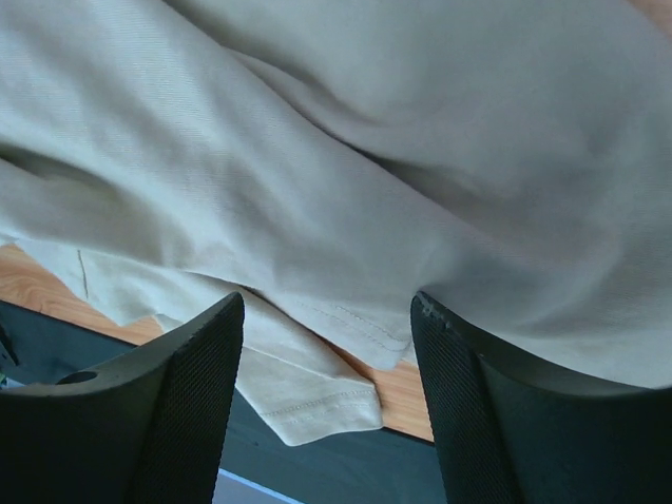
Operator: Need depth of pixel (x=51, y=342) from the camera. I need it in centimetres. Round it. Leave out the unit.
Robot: 34
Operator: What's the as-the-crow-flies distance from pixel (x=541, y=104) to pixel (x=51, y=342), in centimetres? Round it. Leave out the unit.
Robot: 40
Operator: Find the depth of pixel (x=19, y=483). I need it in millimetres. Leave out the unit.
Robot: 48
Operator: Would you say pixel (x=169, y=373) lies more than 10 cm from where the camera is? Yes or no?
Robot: no
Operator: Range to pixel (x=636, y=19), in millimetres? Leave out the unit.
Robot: 97
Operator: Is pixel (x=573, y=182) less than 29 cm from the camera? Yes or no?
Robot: yes
